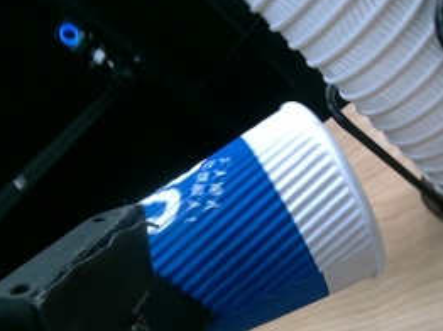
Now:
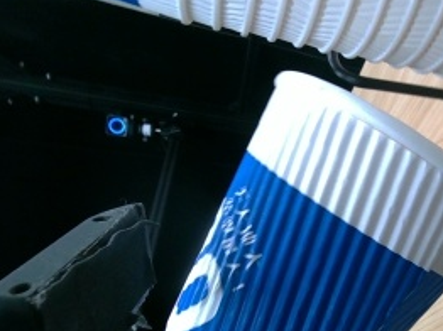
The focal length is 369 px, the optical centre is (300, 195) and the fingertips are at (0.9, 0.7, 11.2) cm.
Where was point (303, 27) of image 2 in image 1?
[326, 54]
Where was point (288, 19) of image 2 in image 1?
[319, 40]
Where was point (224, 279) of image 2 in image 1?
[180, 209]
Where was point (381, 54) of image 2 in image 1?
[370, 110]
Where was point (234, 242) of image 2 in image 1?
[202, 188]
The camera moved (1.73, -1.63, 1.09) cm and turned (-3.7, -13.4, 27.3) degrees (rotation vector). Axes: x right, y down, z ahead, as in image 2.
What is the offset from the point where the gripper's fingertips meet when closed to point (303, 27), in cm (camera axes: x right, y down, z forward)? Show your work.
In image 1: (326, 54)
Lens distortion: small
Without the rotation = (326, 54) rotated by (3.7, 13.4, -27.3) degrees = (336, 6)
Disparity in x = 336 - 303 = 33 px
Pixels from centre = 336 - 300 = 36 px
Depth = (focal length × move right - pixels from centre × move ahead) / disparity = (369 × 1.73 - 36 × 1.09) / 33 = (638.37 - 39.24) / 33 = 599.13 / 33 = 18.2 cm
Right of the camera = (x - centre x) × depth / focal length = (303 - 300) × 18.2 / 369 = 0.1 cm
Down from the camera = (y - centre y) × depth / focal length = (27 - 195) × 18.2 / 369 = -8.3 cm
From the fingertips = (right, down, depth) - fingertips = (0.1, -8.3, 18.2) - (0.9, 0.7, 11.2) = (-0.8, -9.0, 7.0) cm
Is that point where the fingertips would close? no
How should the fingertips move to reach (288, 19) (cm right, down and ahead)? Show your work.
In image 1: (319, 40)
Lens distortion: small
Without the rotation = (319, 40) rotated by (3.7, 13.4, -27.3) degrees = (323, -2)
Disparity in x = 323 - 288 = 35 px
Pixels from centre = 323 - 300 = 23 px
Depth = (focal length × move right - pixels from centre × move ahead) / disparity = (369 × 1.73 - 23 × 1.09) / 35 = (638.37 - 25.07) / 35 = 613.3 / 35 = 17.5 cm
Right of the camera = (x - centre x) × depth / focal length = (288 - 300) × 17.5 / 369 = -0.6 cm
Down from the camera = (y - centre y) × depth / focal length = (19 - 195) × 17.5 / 369 = -8.3 cm
From the fingertips = (right, down, depth) - fingertips = (-0.6, -8.3, 17.5) - (0.9, 0.7, 11.2) = (-1.5, -9.0, 6.3) cm
Is that point where the fingertips would close? no
